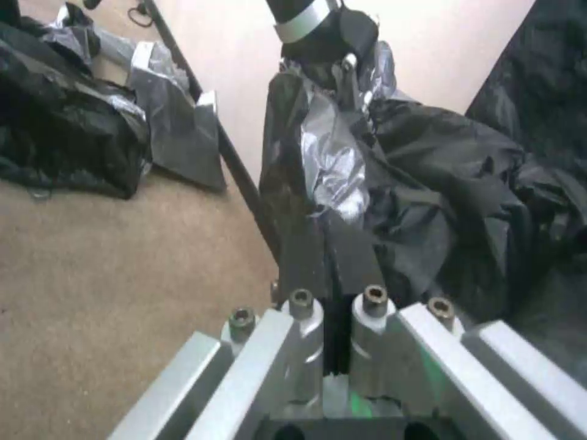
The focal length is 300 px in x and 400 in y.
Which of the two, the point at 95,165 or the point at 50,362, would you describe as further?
the point at 95,165

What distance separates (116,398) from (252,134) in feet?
1.89

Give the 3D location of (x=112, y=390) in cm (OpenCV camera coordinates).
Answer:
(-26.0, 18.3, 42.2)

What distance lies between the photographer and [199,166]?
82.5 cm

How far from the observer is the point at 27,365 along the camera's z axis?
1.267ft

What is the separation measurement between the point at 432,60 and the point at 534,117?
15.6cm

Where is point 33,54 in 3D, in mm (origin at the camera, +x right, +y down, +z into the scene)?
(-448, -214, 508)

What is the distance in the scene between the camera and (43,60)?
1.693 feet

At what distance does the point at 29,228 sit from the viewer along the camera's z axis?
0.49 meters

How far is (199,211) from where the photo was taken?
736 mm

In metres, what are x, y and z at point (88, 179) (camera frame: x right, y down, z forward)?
(-0.406, -0.060, 0.581)

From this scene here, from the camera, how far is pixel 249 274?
2.329 ft

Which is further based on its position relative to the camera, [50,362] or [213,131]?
[213,131]

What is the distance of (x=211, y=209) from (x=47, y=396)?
17.53 inches

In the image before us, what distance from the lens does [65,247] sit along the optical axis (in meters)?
0.50

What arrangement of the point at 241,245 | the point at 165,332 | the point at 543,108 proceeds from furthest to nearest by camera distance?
the point at 241,245 > the point at 165,332 > the point at 543,108

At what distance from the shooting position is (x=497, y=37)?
387mm

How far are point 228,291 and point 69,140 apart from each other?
0.37m

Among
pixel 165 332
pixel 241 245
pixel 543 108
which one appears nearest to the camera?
pixel 543 108

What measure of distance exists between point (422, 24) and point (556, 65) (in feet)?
0.61

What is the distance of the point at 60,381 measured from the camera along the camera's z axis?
0.40 metres

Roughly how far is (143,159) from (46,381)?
0.37 metres

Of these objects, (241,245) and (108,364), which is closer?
(108,364)
